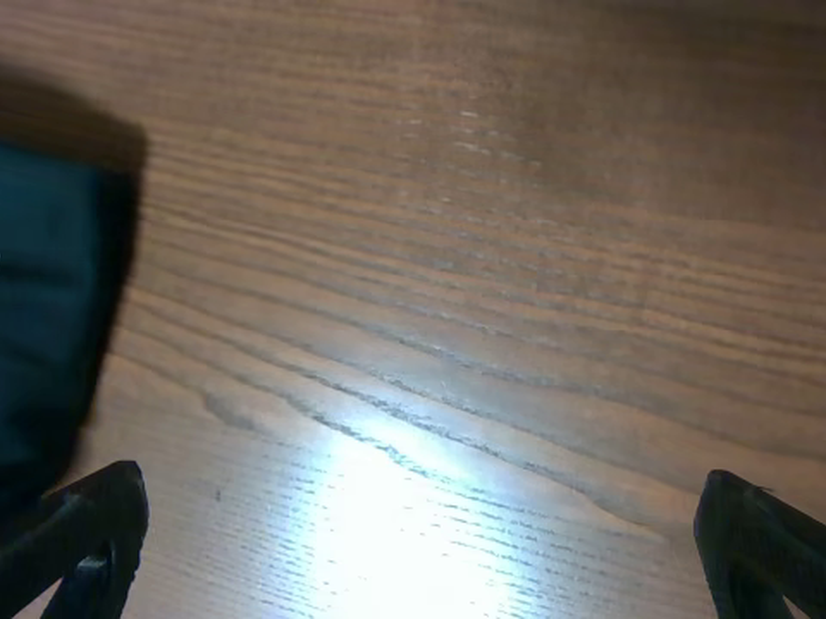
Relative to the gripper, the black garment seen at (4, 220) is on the left.
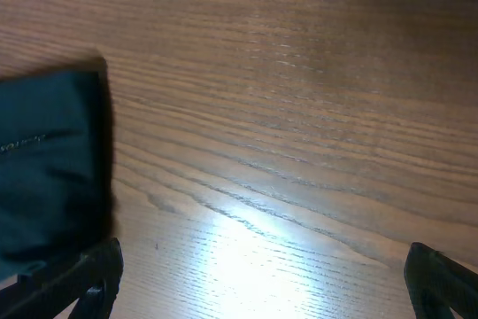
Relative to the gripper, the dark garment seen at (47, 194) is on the left.
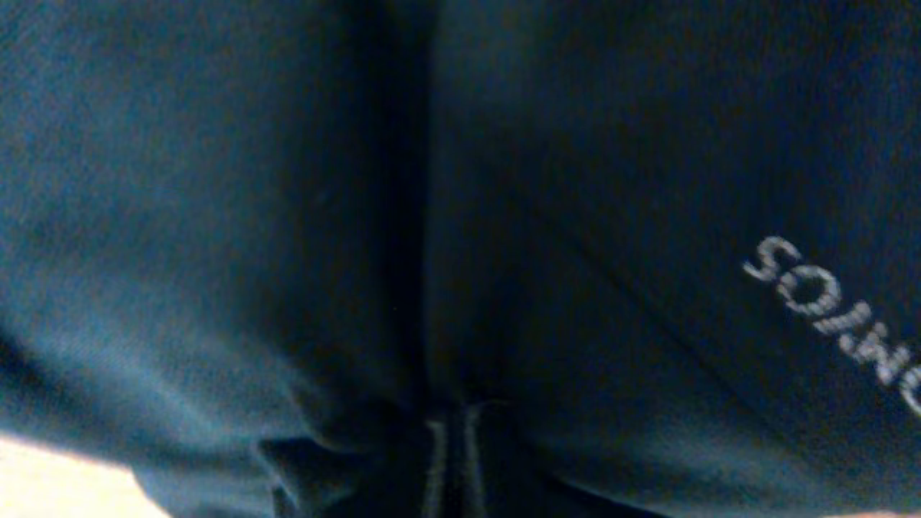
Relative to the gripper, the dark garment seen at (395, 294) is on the left.
